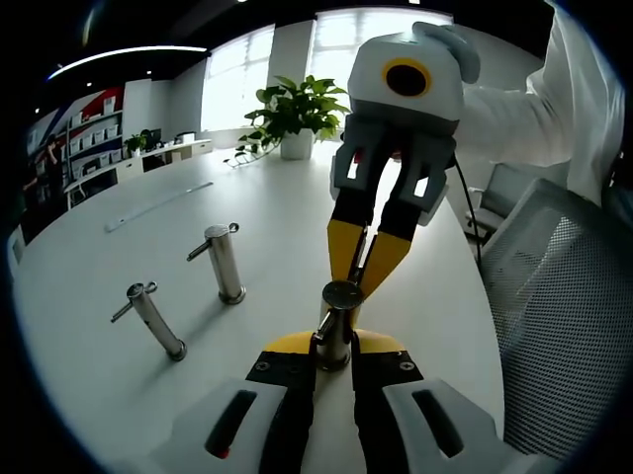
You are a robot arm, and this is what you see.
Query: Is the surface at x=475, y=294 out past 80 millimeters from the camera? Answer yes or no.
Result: Yes.
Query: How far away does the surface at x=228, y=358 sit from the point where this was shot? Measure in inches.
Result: About 4.5 inches.
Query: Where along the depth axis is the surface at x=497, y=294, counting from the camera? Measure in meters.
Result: About 0.206 meters.
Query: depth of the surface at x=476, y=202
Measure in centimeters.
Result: About 183.3 centimeters.
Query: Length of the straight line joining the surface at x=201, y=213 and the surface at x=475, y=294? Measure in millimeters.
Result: About 408 millimeters.
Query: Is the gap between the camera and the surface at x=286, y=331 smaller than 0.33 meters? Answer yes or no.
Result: Yes.
